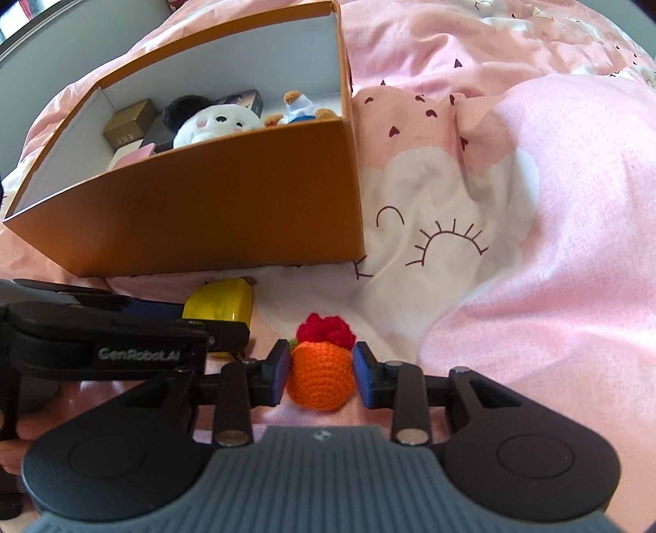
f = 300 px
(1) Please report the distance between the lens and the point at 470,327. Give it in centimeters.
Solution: 15.0 cm.
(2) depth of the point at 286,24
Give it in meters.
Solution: 0.219 m.
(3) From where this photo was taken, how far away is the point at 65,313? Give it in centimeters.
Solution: 7.7 cm.
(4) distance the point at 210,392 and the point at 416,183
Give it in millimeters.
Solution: 198 mm.
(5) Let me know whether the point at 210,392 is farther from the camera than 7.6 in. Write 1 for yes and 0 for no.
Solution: 0
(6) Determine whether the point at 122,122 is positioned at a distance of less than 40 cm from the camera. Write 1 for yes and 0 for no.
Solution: 1
